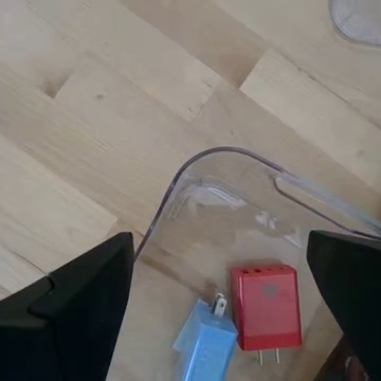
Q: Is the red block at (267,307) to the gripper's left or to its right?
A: right
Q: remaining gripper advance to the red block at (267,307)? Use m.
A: 0.11
